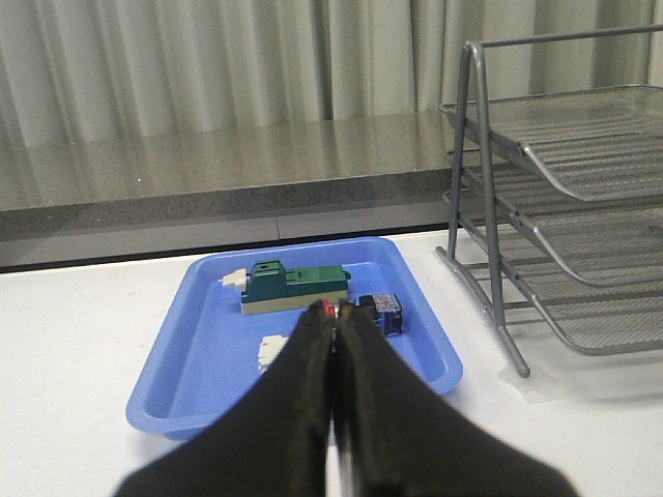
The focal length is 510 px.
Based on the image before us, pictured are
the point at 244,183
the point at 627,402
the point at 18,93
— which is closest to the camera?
the point at 627,402

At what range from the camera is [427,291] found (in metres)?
0.589

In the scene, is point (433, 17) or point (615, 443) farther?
point (433, 17)

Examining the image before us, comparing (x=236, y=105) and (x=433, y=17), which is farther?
(x=236, y=105)

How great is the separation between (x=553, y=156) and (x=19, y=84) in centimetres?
120.3

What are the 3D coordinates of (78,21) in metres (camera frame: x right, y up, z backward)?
(-0.588, 0.473, -1.185)

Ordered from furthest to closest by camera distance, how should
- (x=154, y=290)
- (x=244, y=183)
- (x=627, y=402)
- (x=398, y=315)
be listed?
(x=244, y=183) → (x=154, y=290) → (x=398, y=315) → (x=627, y=402)

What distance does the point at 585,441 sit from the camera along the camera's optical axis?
1.178ft

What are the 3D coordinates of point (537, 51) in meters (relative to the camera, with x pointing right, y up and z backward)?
(0.514, 0.437, -1.283)

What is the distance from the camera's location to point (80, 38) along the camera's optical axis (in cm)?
119.8

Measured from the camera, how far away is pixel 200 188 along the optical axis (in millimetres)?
746

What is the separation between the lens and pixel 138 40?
4.011 feet

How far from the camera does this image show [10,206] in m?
0.739

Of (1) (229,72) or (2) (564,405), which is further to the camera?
(1) (229,72)

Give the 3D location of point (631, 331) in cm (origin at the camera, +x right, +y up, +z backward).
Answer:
(26.8, -9.5, -46.0)

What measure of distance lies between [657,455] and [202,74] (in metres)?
1.174

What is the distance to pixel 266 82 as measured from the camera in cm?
126.8

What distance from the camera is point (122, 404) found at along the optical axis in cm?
44.4

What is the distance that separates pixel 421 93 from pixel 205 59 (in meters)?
0.543

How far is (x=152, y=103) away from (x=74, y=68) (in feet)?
0.608

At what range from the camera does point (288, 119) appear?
1.337 metres

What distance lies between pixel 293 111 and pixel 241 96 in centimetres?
13.6

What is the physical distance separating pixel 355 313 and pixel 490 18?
4.194ft
